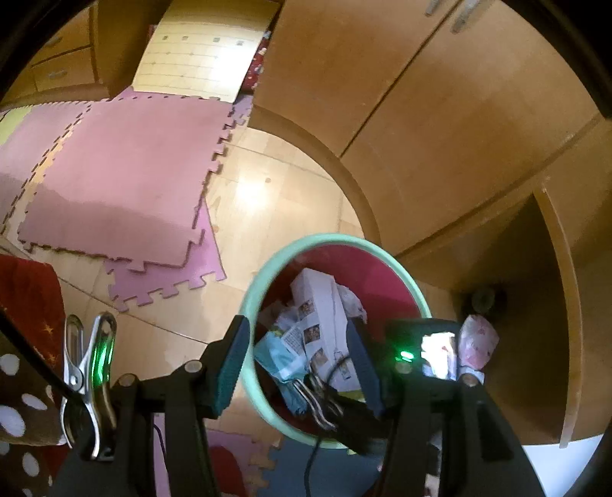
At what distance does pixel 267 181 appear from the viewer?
1.880 feet

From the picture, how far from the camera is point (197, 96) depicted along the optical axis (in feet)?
1.929

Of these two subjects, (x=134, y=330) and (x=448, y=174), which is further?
(x=134, y=330)

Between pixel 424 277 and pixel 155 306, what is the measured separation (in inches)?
21.54

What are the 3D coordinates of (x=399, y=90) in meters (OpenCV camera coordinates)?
(0.189, -0.311, 0.315)

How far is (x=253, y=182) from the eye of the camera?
559 millimetres

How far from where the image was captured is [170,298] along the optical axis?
1.340 ft

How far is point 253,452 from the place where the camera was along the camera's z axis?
0.346m

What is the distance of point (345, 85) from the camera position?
37.6cm

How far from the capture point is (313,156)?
63.2 cm

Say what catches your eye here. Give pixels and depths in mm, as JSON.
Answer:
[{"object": "bin", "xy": [253, 306], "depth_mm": 202}]

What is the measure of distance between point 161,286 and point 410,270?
19.58 inches

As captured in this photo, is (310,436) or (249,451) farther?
(249,451)

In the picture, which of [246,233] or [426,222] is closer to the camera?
[426,222]

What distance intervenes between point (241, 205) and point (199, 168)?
0.144m

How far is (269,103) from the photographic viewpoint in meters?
0.510

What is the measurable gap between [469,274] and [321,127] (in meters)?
0.468

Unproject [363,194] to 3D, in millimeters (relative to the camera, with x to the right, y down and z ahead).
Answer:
(155, -153, 511)
